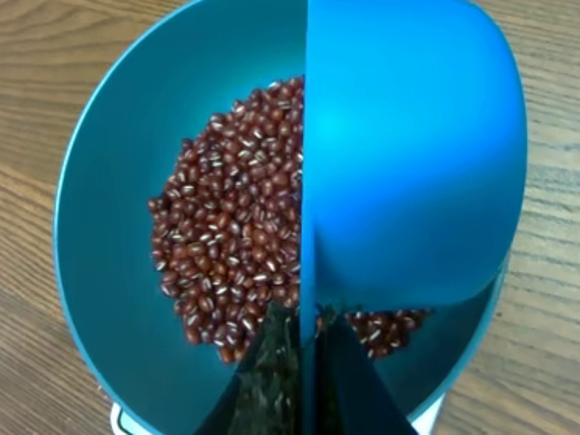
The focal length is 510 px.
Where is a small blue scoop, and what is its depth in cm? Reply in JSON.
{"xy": [414, 139], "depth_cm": 9.6}
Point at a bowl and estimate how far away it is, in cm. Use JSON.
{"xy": [224, 45], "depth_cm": 21.6}
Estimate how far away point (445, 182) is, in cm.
9.7
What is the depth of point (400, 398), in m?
0.164
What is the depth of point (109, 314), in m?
0.197
